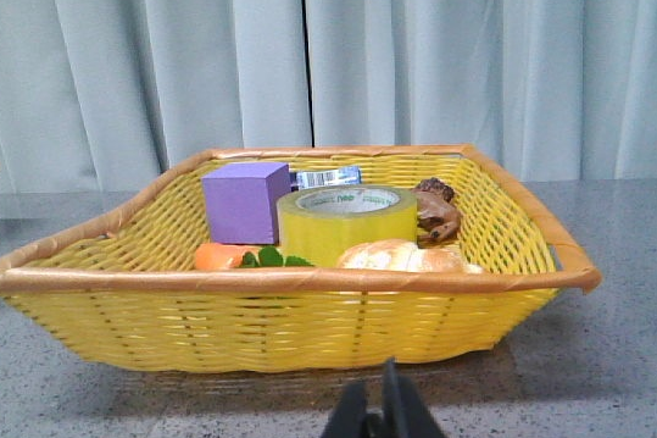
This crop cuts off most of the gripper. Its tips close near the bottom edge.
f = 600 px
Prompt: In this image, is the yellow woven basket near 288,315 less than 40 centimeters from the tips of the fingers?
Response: Yes.

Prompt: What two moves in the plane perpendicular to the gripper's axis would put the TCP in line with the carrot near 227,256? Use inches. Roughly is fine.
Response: Left 4 inches; down 2 inches.

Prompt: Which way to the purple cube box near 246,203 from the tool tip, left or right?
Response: Left.

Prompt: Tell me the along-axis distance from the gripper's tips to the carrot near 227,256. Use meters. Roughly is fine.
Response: 0.25 meters.

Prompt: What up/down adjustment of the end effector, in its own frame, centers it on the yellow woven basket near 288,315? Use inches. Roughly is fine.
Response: Down 2 inches.

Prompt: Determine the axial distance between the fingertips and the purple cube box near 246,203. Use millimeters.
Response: 398 millimeters.

